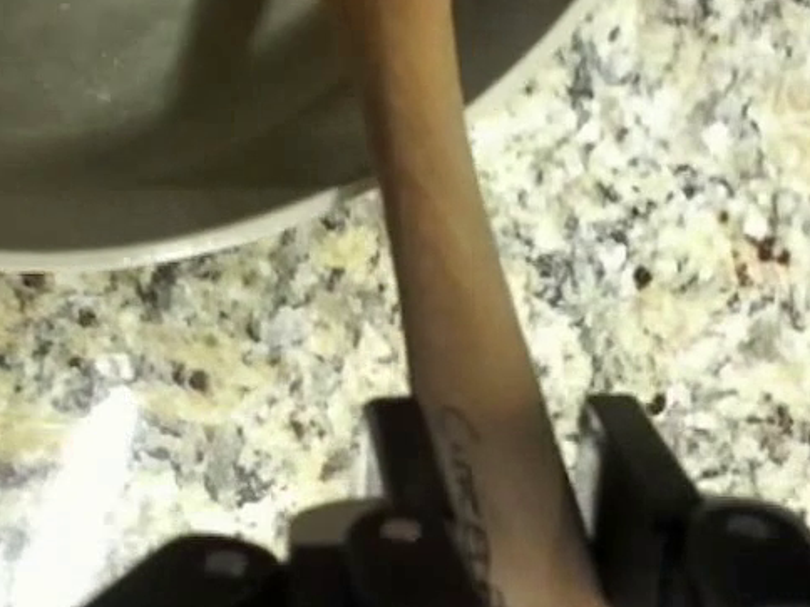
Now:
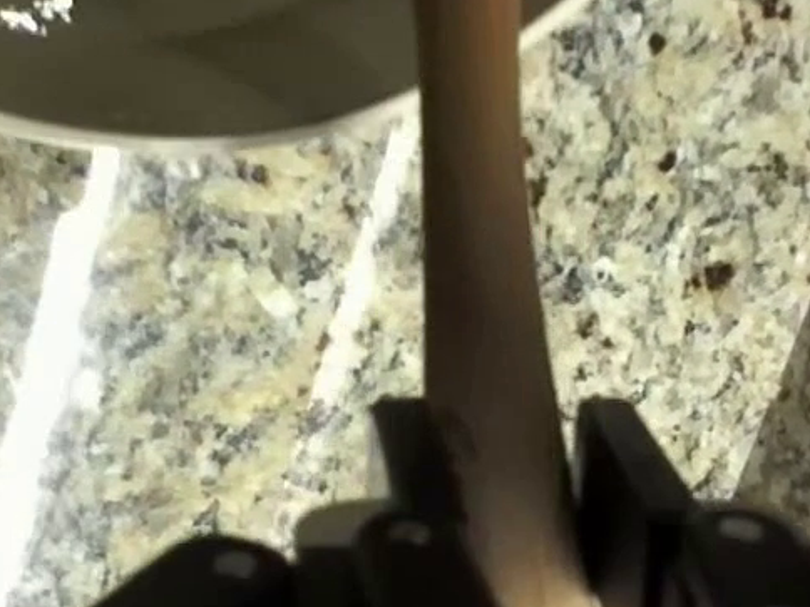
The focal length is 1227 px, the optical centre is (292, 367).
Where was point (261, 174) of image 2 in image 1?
[200, 381]
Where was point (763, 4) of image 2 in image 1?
[759, 246]
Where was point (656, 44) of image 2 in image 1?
[642, 278]
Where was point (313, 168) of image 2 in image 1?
[259, 378]
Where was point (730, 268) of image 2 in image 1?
hidden
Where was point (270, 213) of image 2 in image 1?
[207, 423]
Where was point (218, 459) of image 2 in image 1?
out of view
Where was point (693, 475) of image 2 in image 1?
out of view
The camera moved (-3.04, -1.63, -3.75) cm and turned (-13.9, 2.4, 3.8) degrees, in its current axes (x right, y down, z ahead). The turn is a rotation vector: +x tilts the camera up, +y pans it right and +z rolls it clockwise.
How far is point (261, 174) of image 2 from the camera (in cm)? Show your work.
Same point in image 1: (200, 381)
Lens distortion: small
Without the rotation = (200, 381) rotated by (13.9, -2.4, -3.8) degrees = (136, 86)
Shift in x = 136 − 261 = -125 px
Pixels from centre = 136 − 292 = -156 px
Depth = (focal length × move right − pixels from centre × move ahead) / shift = (1227 × (-3.04) − (-156) × (-3.75)) / (-125) = (-3730.08 − 585) / (-125) = -4315.08 / (-125) = 34.5 cm
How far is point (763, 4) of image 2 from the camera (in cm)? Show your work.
Same point in image 1: (759, 246)
Lens distortion: small
Without the rotation = (759, 246) rotated by (13.9, -2.4, -3.8) degrees = (707, -95)
Shift in y = -95 − 4 = -99 px
Pixels from centre = -95 − 367 = -462 px
Depth = (focal length × move down − pixels from centre × move ahead) / shift = (1227 × (-1.63) − (-462) × (-3.75)) / (-99) = (-2000.01 − 1732.5) / (-99) = -3732.51 / (-99) = 37.7 cm
